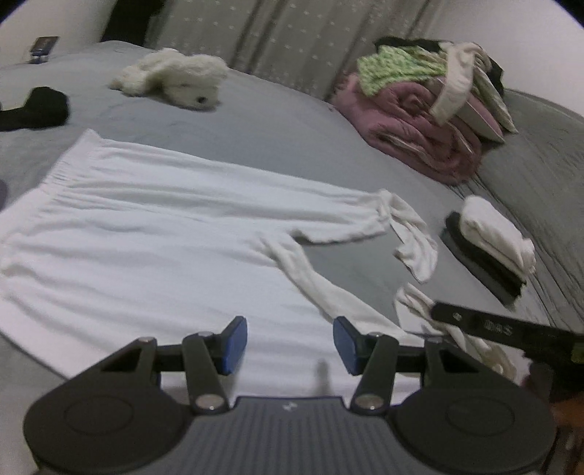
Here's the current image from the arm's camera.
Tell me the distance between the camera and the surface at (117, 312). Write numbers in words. fourteen centimetres
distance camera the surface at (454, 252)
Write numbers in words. forty-four centimetres
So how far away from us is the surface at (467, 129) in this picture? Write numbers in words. eighty centimetres
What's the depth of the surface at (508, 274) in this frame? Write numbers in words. thirty-seven centimetres
